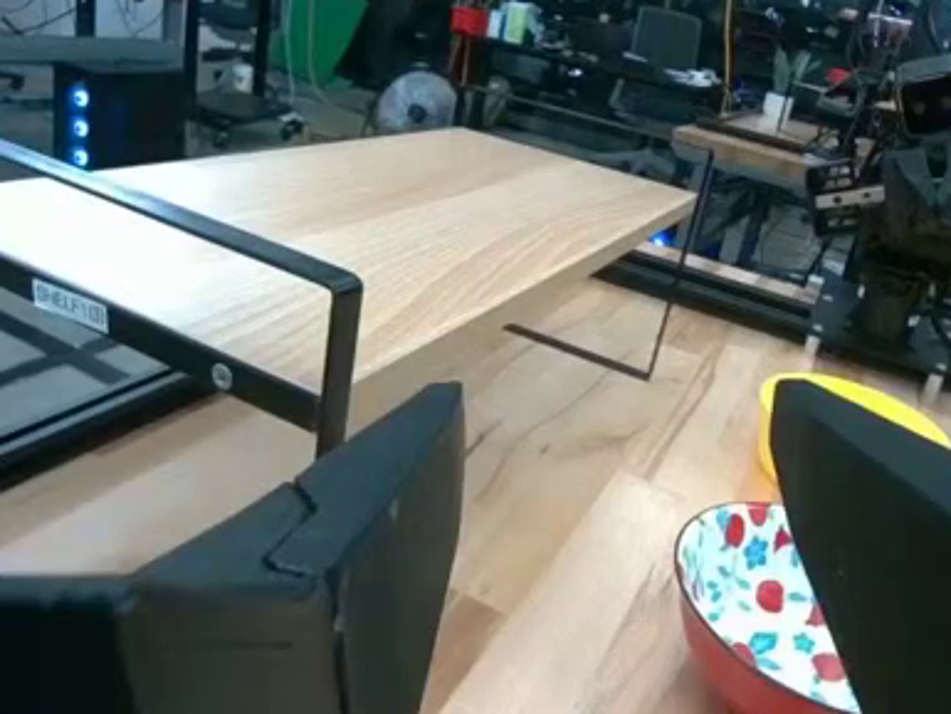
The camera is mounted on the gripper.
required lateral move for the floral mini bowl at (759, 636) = right
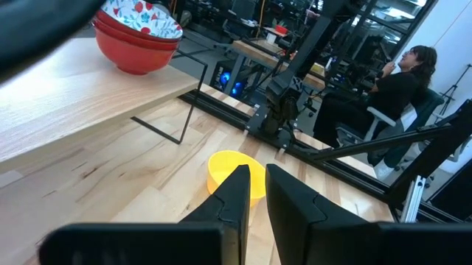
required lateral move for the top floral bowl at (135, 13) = left
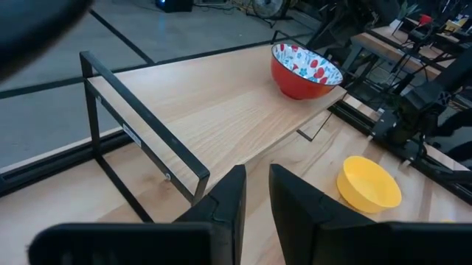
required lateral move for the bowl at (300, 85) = right
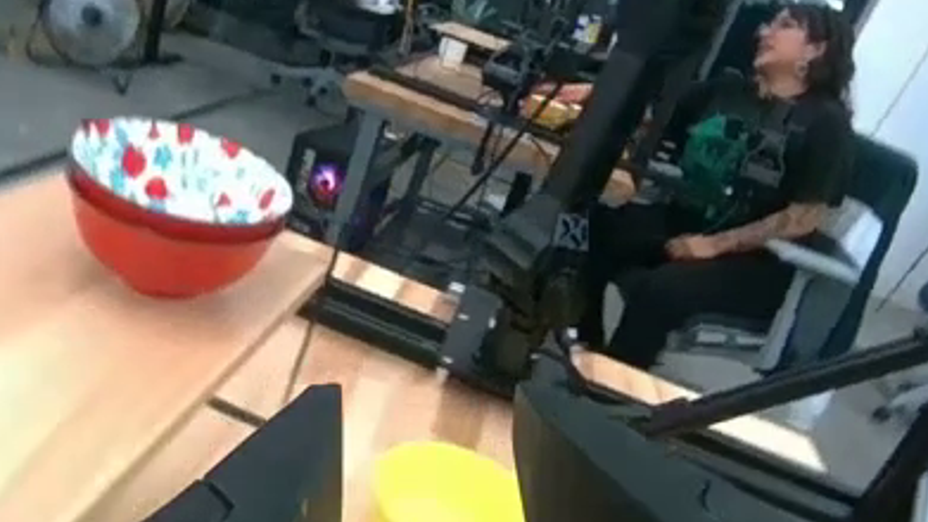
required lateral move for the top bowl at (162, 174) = left
